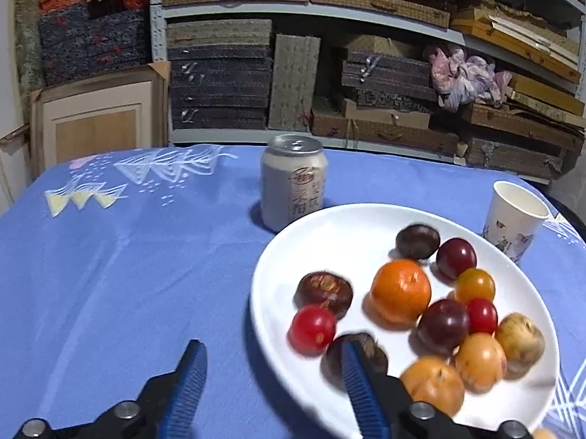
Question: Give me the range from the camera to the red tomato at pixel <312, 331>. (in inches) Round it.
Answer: 8 in

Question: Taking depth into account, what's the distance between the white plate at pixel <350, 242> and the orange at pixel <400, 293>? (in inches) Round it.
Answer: 4 in

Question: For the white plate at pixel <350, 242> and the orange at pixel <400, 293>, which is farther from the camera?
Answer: the white plate

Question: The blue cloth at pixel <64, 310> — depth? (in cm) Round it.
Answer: 24 cm

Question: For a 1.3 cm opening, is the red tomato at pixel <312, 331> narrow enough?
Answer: no

